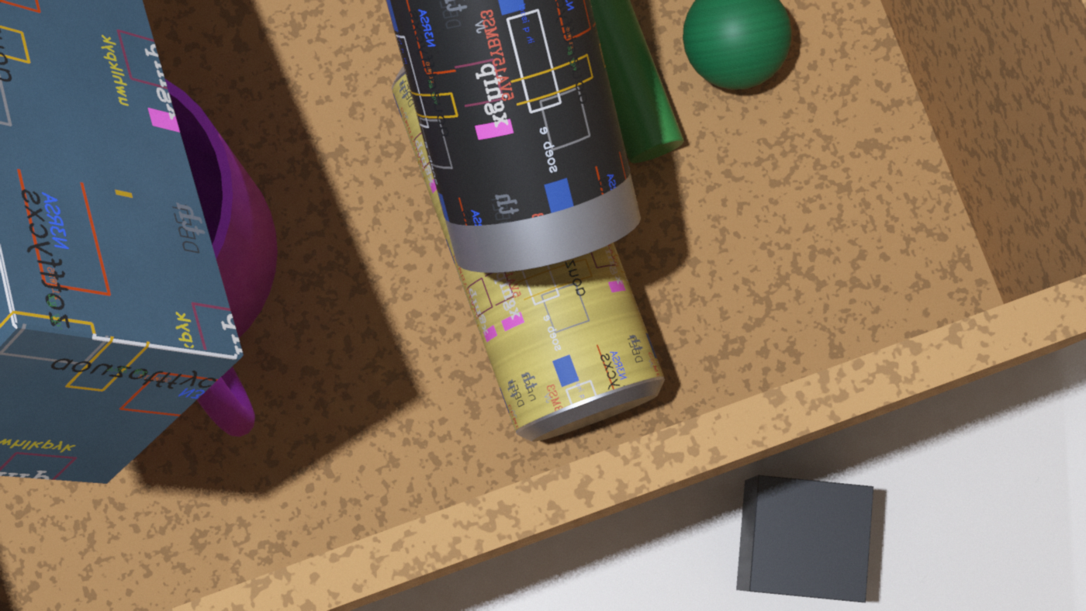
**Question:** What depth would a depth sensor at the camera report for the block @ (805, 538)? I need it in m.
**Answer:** Looks like 0.586 meters.

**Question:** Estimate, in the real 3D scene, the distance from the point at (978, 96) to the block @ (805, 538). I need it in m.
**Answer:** Looks like 0.155 meters.

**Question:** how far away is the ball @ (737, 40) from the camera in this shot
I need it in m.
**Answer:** The depth is 0.609 meters.

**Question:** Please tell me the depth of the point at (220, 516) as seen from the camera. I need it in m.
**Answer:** 0.621 meters.

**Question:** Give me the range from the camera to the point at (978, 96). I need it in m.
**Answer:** 0.583 meters, roughly.

